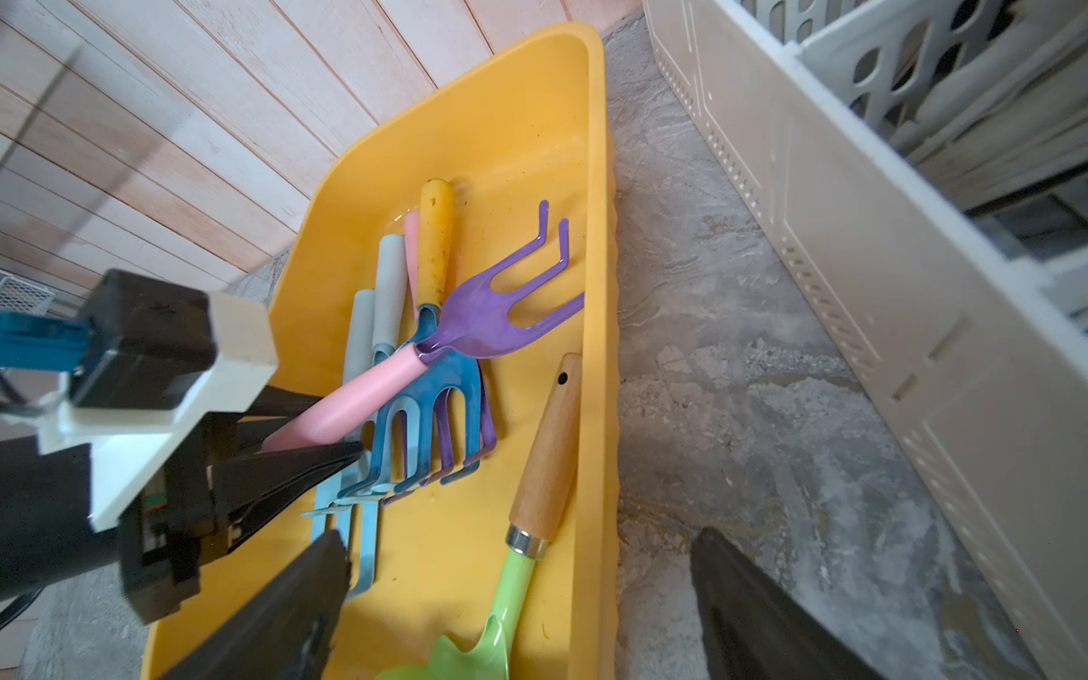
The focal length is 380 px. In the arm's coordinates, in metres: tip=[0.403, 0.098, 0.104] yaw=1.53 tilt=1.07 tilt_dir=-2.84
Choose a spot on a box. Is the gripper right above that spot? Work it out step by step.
Box: at (528, 106)
Where the gripper would land: (636, 558)
Gap right in the image: about -0.024 m
Gap up in the image: about 0.252 m
Image right, in the arm's axes = (cos(yaw), sin(yaw)) = (cos(1.53), sin(1.53)) = (0.041, 0.999)
Image up, in the arm's axes = (-sin(yaw), cos(yaw)) = (-0.999, 0.041)
Move = gap right * image right + gap up * image up = -0.024 * (0.041, 0.999) + 0.252 * (-0.999, 0.041) = (-0.253, -0.014) m
New position = tip + move = (0.403, 0.098) + (-0.253, -0.014) = (0.150, 0.084) m
Distance to move = sqrt((-0.253)^2 + (-0.014)^2) = 0.253 m
Lined up (within 0.02 m)? 0.253 >= 0.02, so no
